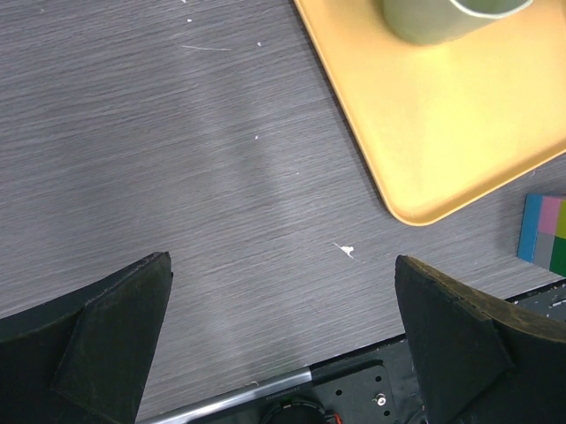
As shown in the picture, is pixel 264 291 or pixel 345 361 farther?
pixel 345 361

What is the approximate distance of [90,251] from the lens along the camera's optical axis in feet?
1.040

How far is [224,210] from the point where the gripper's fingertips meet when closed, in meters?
0.184

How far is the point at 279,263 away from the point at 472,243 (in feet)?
0.611

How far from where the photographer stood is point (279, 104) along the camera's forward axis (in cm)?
31.4

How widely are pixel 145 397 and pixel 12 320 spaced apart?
12.20 inches

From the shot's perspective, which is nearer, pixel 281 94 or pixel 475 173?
pixel 281 94

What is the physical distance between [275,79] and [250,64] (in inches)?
0.88

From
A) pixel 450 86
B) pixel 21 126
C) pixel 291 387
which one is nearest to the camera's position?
pixel 21 126

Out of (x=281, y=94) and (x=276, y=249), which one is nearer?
(x=281, y=94)

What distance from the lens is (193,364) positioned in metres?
0.347

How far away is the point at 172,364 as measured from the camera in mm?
344

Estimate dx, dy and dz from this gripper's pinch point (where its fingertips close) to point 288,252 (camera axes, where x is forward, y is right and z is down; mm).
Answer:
(190, 6, 17)

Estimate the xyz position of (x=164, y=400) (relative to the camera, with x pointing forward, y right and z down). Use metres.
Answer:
(0.350, -0.109, 0.174)

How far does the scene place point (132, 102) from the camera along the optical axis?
300 mm

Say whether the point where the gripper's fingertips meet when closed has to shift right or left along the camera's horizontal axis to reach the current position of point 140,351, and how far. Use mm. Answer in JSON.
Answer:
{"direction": "left", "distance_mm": 44}

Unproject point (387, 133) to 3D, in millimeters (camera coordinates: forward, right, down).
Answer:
(328, 90, -67)

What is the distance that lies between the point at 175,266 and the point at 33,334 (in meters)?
0.263

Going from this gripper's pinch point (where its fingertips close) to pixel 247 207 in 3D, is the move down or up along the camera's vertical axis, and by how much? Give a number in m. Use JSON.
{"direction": "up", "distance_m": 0.023}

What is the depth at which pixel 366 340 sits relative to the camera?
0.365m

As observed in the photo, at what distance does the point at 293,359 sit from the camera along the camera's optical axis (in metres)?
0.359

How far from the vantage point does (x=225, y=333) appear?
13.62 inches

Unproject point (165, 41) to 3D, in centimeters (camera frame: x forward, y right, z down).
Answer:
(29.5, -9.0, -13.1)

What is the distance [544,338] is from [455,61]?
0.318 m

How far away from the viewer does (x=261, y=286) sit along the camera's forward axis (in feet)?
1.122

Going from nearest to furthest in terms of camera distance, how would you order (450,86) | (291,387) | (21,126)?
(21,126) < (450,86) < (291,387)

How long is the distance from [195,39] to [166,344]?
0.258m
